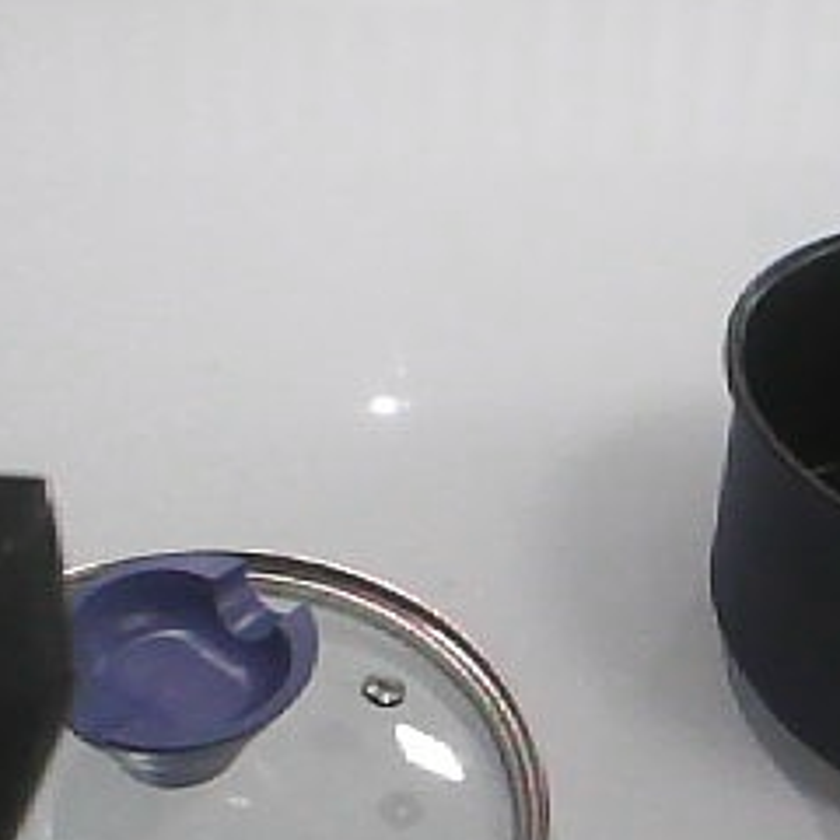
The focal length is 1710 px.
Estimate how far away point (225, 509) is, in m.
0.512
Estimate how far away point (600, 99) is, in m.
0.783
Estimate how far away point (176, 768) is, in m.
0.368
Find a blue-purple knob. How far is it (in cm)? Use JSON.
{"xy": [187, 663], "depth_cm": 38.7}
